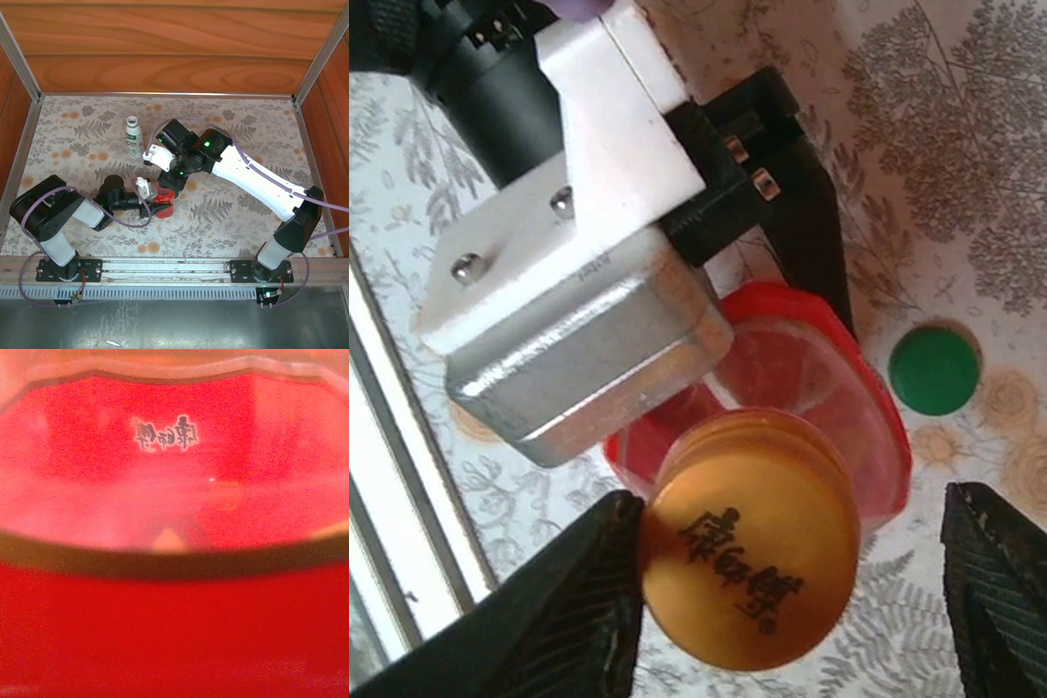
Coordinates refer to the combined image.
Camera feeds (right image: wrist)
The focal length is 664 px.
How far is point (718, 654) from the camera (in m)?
0.089
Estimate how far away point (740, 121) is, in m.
0.161
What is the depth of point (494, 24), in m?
0.152
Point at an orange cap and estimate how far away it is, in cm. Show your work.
Location: (748, 566)
Edge pixels: (642, 531), (859, 548)
Size in pixels = √((859 − 642)² + (548 − 531)²) = 218 px
Actual size ≈ 2.9 cm
Distance from the camera = focal length × actual size ÷ size in pixels = 664 × 2.9 ÷ 218 = 8.8 cm
